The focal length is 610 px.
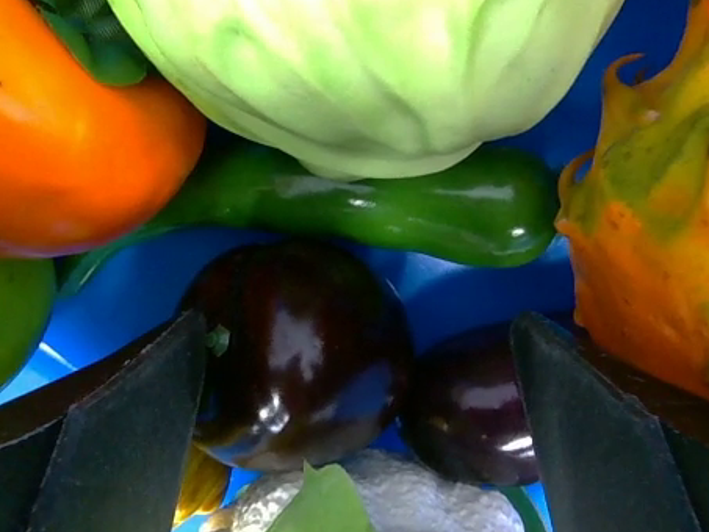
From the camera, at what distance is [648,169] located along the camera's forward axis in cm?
9.6

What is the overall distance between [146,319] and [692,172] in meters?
0.182

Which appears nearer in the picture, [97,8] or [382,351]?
[97,8]

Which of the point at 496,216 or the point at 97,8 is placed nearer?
the point at 97,8

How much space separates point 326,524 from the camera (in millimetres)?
121

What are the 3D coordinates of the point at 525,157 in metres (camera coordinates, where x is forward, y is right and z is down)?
(0.151, 0.043, -0.027)

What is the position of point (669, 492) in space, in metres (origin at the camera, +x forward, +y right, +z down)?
(0.076, 0.040, 0.028)

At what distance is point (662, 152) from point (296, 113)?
59 mm

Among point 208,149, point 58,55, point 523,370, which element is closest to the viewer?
point 58,55

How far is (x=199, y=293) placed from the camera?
157mm

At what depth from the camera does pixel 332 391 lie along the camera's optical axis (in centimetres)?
14.6

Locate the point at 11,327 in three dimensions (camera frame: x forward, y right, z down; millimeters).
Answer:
(146, -81, 15)

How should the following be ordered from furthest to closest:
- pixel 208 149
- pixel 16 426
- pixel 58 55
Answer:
pixel 208 149 > pixel 58 55 > pixel 16 426

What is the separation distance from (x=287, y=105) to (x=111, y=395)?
54 millimetres

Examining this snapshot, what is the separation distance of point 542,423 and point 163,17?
106mm

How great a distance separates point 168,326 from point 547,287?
10.3 cm

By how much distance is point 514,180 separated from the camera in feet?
0.486

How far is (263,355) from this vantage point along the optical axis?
0.472 ft

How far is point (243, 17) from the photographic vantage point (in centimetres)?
8.7

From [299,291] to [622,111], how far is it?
0.081 m

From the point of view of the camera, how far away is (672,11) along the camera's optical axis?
0.475 ft

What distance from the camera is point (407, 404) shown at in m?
0.167
